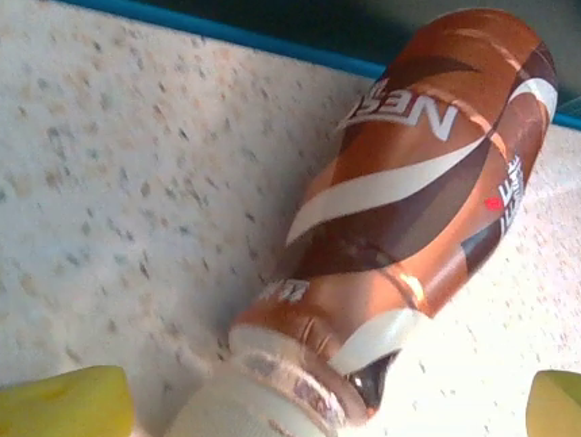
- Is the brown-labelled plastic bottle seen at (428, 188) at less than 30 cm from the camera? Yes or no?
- yes
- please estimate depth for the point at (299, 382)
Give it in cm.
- 10.6 cm
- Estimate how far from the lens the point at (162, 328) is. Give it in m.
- 0.121 m
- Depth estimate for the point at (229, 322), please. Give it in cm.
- 13.4 cm
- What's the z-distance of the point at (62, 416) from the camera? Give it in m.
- 0.075 m
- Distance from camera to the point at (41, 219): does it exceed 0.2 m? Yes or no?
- no
